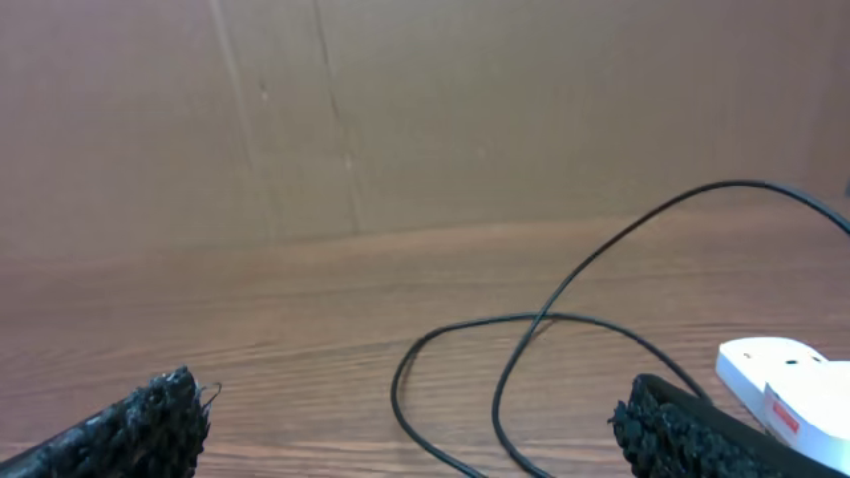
Should the TCP slide left or right to align with the white adapter at pixel <789, 385>?
A) right B) left
A
The white adapter at pixel <789, 385> is how far from the camera?
A) 35.5 cm B) 71.1 cm C) 25.0 cm D) 50.2 cm
C
